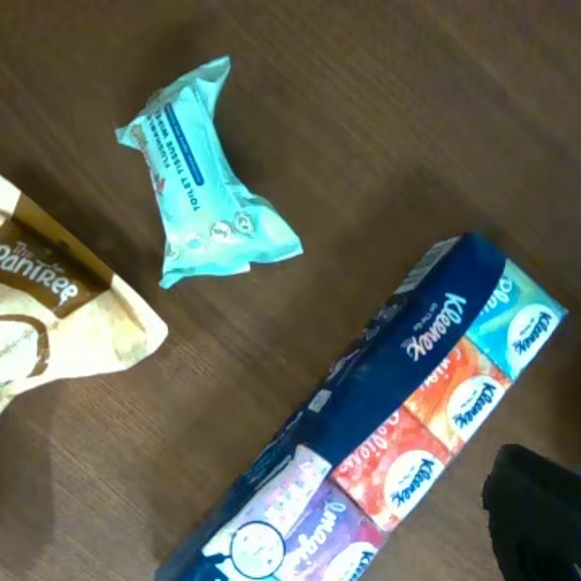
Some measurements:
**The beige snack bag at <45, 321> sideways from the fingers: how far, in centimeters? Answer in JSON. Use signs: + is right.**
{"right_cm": -9.7}

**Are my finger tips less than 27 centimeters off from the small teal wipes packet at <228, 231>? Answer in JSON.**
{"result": true}

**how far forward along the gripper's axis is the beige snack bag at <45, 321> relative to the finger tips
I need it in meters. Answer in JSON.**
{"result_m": 0.165}

